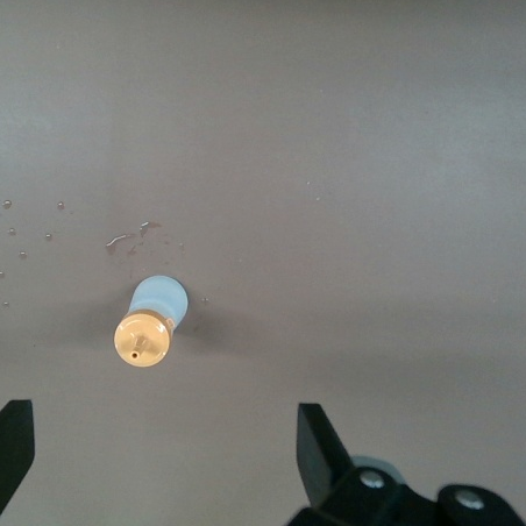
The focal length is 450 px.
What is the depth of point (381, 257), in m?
0.570
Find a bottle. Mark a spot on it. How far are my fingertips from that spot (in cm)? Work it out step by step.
Where the fingertips would meet: pixel (168, 412), depth ≈ 16.4 cm
Bottle: pixel (157, 307), depth ≈ 46.0 cm
Ahead = object depth − fingertip depth = 46.0 − 16.4 = 29.6 cm
Right of the fingertips ≈ -3.1 cm
Down from the fingertips ≈ 0.0 cm
Total distance = √(ahead² + right² + down²) = √(29.6² + (-3.1)² + 0.0²) = 29.8 cm
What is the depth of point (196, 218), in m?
0.571
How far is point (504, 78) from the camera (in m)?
0.538
